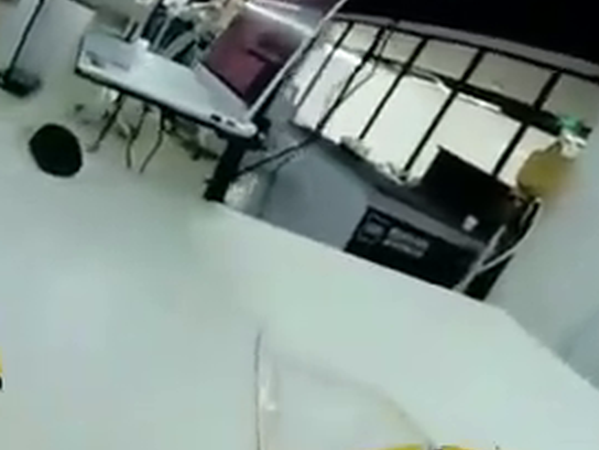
- point (194, 25) z-depth: 4.7 m
- viewer distance to point (538, 230): 2.7 m
- direct distance point (567, 301)–point (516, 418): 2.3 m
- depth at point (567, 301): 2.4 m
